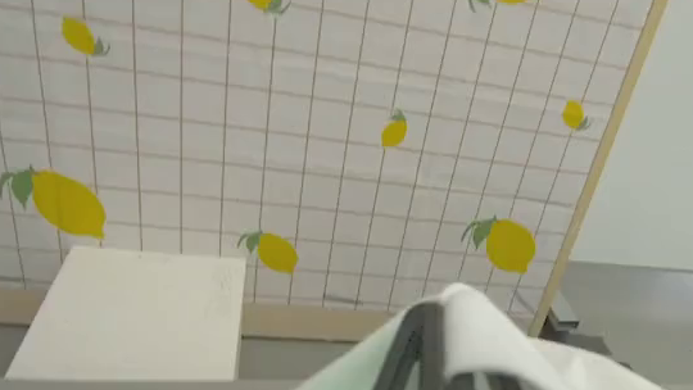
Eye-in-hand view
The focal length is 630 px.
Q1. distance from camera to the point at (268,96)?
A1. About 792 mm from the camera.

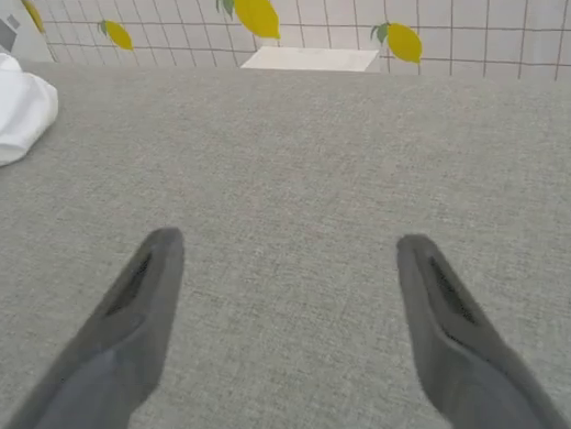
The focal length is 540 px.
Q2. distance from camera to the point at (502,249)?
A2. About 191 mm from the camera.

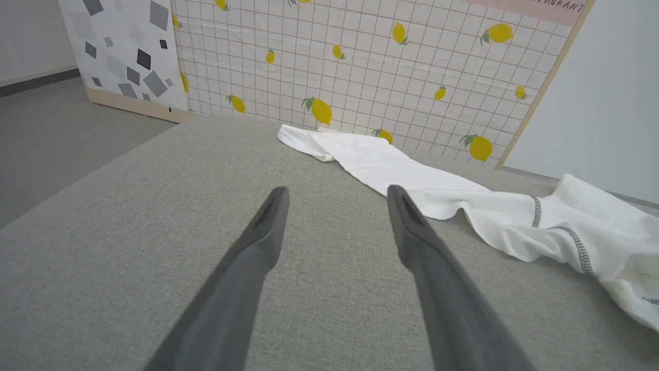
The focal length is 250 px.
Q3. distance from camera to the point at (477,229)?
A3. About 262 mm from the camera.

